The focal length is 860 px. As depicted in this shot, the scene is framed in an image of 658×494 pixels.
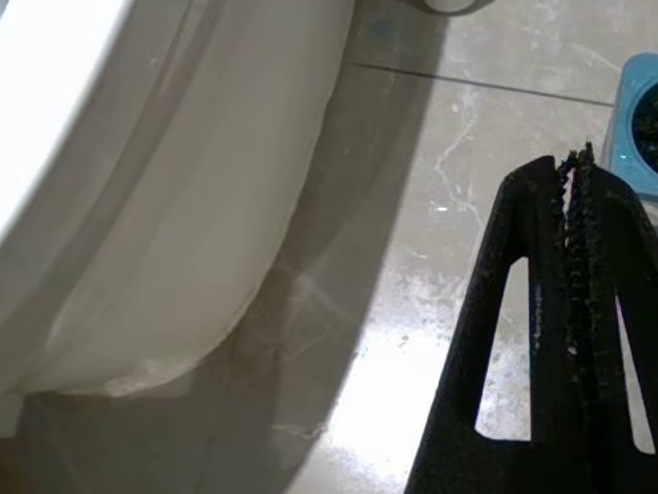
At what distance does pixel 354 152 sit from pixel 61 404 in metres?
0.307

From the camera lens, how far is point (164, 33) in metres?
0.372

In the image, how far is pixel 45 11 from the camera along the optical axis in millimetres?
338

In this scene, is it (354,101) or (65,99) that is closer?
(65,99)

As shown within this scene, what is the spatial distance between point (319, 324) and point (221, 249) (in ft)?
0.353

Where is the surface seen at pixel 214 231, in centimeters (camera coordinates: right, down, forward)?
(-7.8, -1.2, 62.9)

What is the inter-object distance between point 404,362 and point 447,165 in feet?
0.555

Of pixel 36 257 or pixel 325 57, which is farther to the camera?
pixel 325 57

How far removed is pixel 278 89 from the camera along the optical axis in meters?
0.659

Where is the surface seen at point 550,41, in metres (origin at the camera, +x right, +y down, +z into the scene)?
(0.195, -0.181, 0.734)

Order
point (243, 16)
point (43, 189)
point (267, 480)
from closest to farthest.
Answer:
1. point (43, 189)
2. point (243, 16)
3. point (267, 480)

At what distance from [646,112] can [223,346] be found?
1.233 ft

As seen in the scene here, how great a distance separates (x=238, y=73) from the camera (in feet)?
1.961

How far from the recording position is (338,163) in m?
0.737

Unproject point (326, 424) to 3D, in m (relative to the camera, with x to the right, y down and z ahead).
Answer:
(0.000, 0.136, 0.674)

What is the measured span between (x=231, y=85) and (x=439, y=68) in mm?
225

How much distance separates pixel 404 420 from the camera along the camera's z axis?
0.663 metres

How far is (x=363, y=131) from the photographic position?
74.1 cm

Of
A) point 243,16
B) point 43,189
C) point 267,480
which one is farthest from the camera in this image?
point 267,480

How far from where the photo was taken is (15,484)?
0.709 m

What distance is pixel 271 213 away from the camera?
697mm

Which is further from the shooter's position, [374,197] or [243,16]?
[374,197]

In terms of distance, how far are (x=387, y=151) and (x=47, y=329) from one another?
38.6 centimetres
